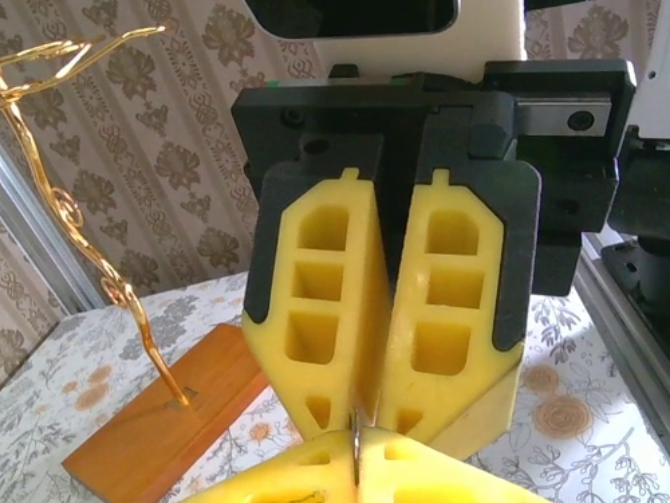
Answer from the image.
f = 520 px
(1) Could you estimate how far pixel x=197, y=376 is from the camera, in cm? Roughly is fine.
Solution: I'd estimate 53 centimetres.
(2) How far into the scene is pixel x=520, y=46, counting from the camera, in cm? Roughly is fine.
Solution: Looks like 13 centimetres.
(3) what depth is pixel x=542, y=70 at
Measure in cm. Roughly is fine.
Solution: 12 centimetres or so.
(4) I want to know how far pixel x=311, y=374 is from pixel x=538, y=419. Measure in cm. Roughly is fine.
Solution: Around 33 centimetres, point to point.
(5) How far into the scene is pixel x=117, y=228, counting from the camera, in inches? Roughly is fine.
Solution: The camera is 32 inches from pixel x=117, y=228.
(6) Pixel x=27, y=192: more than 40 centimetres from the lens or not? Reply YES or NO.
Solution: YES.
